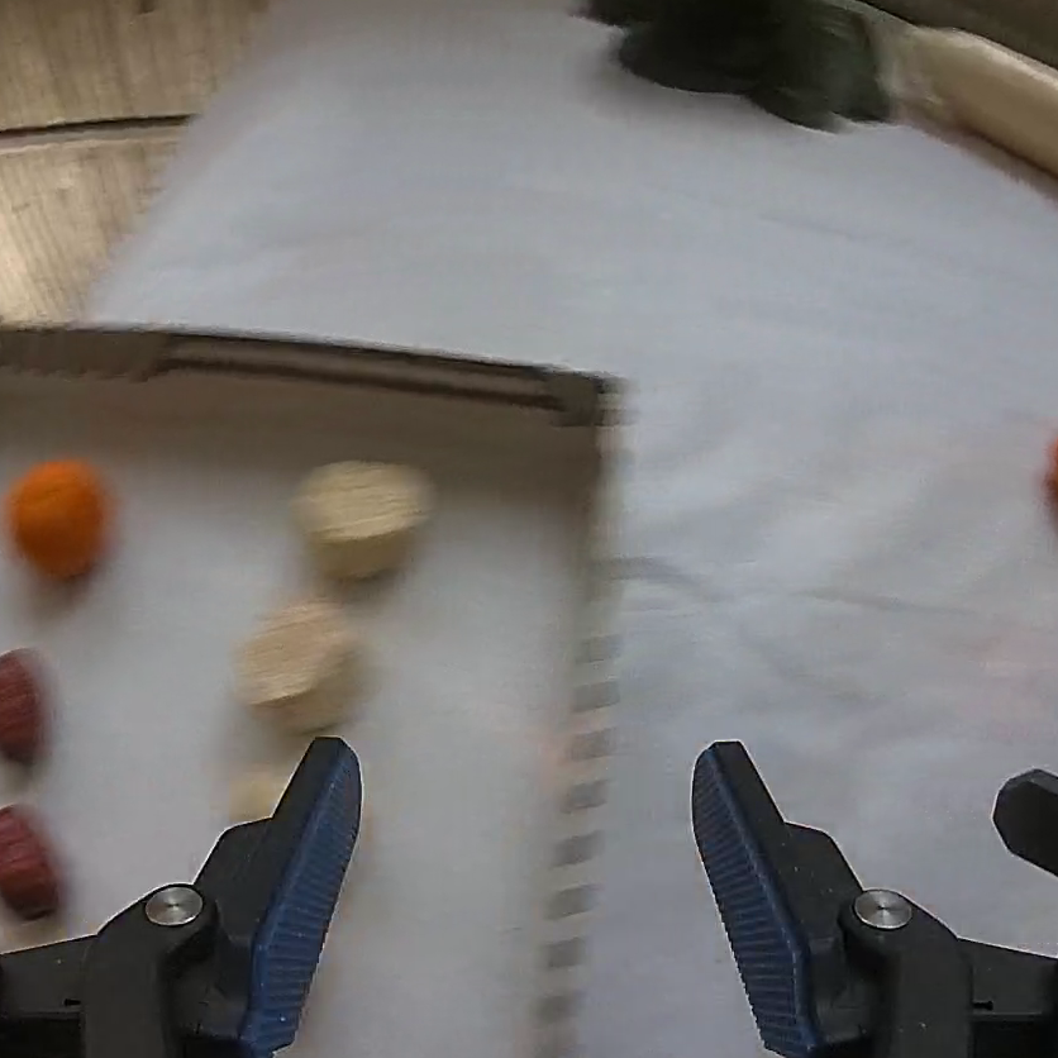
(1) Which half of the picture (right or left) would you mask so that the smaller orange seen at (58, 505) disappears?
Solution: left
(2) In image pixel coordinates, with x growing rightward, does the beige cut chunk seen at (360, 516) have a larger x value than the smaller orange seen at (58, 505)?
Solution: yes
